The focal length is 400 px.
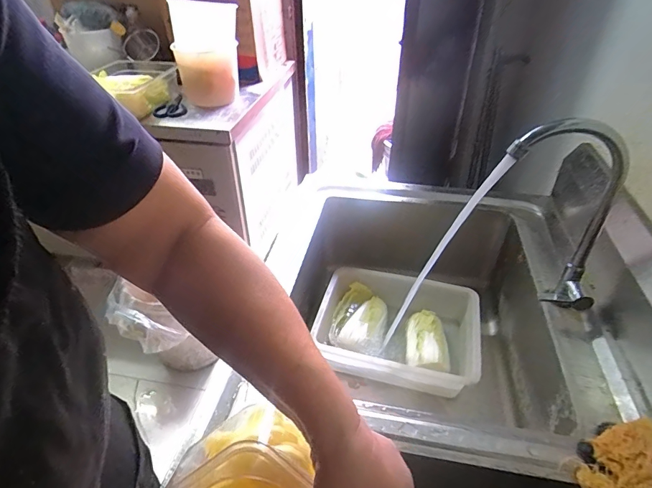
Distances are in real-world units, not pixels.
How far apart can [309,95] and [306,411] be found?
2041 mm

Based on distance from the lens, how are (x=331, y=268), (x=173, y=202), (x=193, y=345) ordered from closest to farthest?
(x=173, y=202) < (x=331, y=268) < (x=193, y=345)

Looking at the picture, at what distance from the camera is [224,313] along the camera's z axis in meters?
0.291

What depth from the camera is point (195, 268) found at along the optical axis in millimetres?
289

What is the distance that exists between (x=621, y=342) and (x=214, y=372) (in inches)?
51.62

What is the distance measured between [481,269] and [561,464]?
612 millimetres

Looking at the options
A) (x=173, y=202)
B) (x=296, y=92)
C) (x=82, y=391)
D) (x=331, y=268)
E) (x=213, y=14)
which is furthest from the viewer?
(x=296, y=92)

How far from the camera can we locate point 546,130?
1.656ft

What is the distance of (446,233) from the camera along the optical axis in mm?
642

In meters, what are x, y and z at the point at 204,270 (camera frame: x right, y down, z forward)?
(-0.088, 0.019, 0.290)

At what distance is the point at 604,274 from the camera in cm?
68.2

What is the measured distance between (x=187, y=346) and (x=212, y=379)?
0.511 feet

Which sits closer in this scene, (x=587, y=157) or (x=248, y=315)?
(x=248, y=315)

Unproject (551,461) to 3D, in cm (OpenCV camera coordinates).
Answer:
(25.5, 24.6, 45.5)

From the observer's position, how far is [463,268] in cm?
105.1

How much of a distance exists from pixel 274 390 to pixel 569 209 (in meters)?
0.828

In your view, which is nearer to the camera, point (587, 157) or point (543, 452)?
point (543, 452)

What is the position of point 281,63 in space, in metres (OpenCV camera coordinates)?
(-0.208, -0.839, 1.870)

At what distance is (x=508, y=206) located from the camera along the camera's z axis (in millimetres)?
925

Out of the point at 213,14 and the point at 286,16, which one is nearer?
the point at 213,14

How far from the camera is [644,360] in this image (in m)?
0.546

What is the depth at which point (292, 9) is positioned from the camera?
5.822ft

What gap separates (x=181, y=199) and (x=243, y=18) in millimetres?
1476
